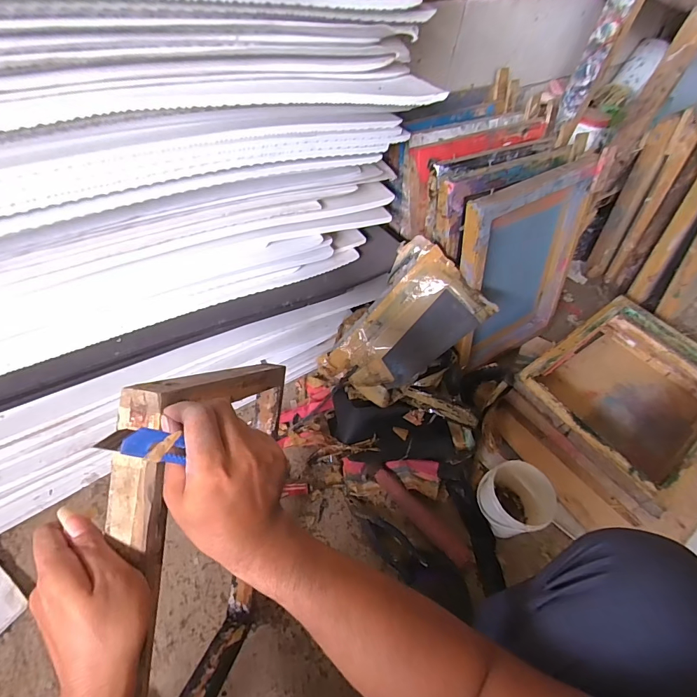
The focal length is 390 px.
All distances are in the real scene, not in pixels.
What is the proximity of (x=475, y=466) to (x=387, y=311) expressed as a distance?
0.379 meters

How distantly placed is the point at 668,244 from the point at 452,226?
2.113 ft

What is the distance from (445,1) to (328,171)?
0.434 metres

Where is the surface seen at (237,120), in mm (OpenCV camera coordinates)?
(-149, -306, 523)

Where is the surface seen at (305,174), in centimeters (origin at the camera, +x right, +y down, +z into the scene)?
(-6.9, -28.3, 63.6)

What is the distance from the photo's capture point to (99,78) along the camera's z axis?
1.376ft

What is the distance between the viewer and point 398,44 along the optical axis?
556 mm

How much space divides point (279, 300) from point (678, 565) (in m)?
0.641

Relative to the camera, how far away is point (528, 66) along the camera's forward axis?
0.943 m

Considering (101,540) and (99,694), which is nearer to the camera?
(99,694)

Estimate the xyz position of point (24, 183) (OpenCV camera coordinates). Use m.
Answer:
(-0.365, -0.187, 0.442)

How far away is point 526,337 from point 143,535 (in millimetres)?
976

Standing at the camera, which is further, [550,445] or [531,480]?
[550,445]

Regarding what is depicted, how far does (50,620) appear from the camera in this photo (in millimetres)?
282

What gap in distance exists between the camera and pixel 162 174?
507mm

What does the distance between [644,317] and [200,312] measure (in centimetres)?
102.4

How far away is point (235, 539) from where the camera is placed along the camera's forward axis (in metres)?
0.297

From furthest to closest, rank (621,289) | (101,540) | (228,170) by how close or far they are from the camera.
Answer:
(621,289) > (228,170) > (101,540)

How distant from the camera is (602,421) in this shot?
3.021ft

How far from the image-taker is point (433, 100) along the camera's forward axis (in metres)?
0.559

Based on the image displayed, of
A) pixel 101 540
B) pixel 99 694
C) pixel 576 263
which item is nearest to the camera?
pixel 99 694

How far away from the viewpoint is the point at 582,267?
1.200 meters

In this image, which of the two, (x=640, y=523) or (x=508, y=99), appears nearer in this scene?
(x=640, y=523)
